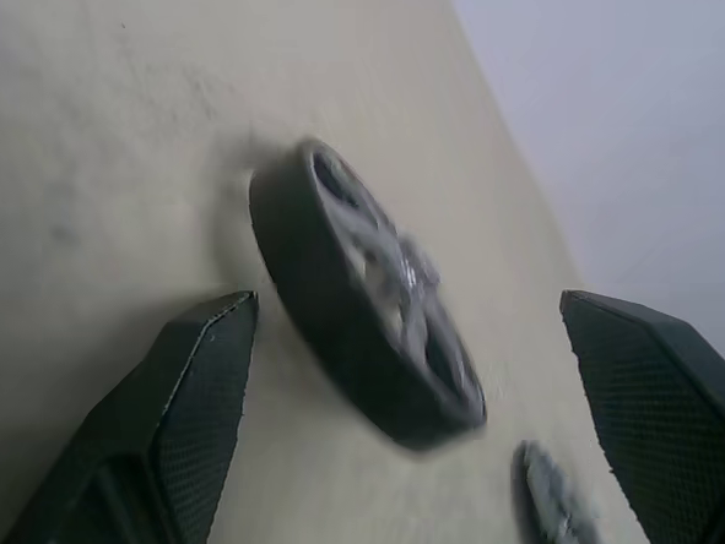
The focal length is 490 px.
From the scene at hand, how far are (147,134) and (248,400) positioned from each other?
0.06 meters

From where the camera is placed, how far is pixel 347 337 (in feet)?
0.30

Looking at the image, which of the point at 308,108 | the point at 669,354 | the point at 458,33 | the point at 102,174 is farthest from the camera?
the point at 458,33

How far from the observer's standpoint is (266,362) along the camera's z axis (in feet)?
0.35

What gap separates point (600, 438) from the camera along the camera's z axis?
8.9 cm

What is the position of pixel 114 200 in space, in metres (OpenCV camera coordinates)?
(-0.047, -0.014, 0.091)

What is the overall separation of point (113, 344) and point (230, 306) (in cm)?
2.0

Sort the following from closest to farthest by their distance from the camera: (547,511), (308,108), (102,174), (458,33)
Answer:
1. (102,174)
2. (308,108)
3. (547,511)
4. (458,33)

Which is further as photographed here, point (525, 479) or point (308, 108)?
point (525, 479)

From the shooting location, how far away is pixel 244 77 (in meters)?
0.14

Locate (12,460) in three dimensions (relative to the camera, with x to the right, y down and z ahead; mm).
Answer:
(-48, 26, 66)

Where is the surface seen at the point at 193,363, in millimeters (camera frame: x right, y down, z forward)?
(-24, 13, 68)

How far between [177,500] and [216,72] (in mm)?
110

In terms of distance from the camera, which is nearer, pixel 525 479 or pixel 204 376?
pixel 204 376

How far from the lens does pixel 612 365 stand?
0.08m

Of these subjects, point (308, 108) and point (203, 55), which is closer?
point (203, 55)

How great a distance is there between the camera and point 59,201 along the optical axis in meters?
0.08

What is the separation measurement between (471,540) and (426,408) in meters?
0.10

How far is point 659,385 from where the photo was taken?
70 millimetres

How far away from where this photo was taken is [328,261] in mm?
93

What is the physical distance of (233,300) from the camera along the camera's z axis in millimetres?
91

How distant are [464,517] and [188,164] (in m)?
0.15
